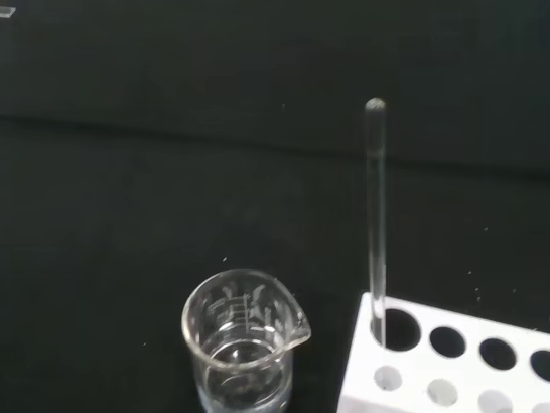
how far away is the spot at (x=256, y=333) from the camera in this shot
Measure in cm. Around 43.0 cm.
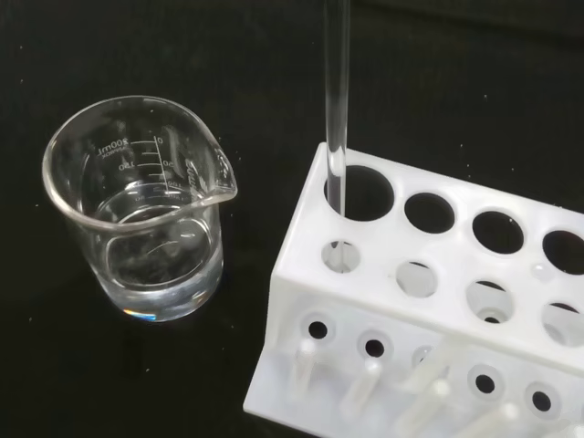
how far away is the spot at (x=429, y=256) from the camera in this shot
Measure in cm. Around 22.0 cm.
